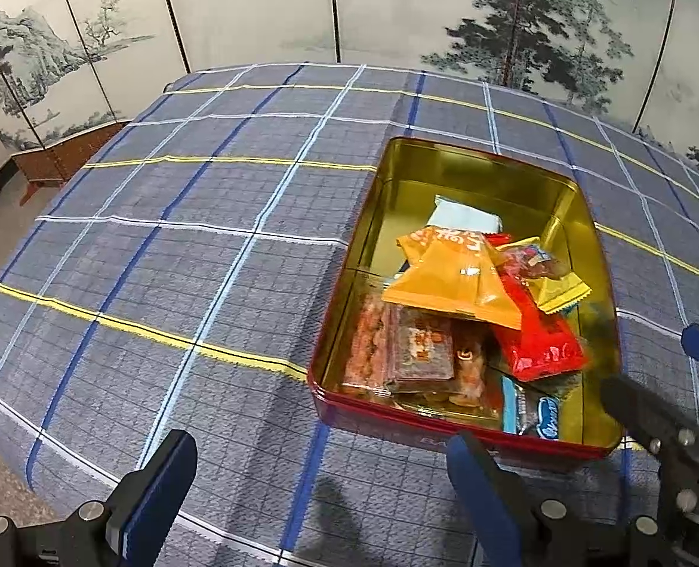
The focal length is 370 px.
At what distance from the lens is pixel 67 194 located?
376 mm

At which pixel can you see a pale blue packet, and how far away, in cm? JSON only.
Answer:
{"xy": [466, 221], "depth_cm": 27.5}

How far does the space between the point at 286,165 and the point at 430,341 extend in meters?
0.256

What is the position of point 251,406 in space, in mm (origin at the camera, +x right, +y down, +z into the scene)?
(-59, 73, 206)

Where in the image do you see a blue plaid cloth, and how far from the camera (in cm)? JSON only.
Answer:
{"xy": [179, 263], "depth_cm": 28.2}

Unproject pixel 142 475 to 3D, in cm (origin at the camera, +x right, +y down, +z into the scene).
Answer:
(-5.3, 4.8, 7.4)

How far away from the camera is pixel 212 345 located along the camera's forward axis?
235mm

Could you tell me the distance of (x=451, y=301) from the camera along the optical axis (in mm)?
168

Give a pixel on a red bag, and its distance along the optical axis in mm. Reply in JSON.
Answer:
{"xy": [537, 335], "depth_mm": 183}

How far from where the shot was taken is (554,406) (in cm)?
17.9

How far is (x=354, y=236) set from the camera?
0.742 ft

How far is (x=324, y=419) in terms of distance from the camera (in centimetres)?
20.0

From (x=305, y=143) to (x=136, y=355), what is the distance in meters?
0.280

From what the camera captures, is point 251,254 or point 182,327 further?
point 251,254

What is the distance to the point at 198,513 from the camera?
0.164 meters

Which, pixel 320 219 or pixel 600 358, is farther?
pixel 320 219

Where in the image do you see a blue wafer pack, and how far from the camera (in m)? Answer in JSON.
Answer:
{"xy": [532, 411], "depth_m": 0.176}

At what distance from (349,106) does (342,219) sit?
0.234 meters

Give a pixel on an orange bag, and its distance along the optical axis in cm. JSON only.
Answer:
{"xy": [447, 279], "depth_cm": 17.1}

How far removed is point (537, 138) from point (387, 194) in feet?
0.861

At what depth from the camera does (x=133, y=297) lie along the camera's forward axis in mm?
263

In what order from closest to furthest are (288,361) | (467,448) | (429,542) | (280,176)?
(467,448)
(429,542)
(288,361)
(280,176)
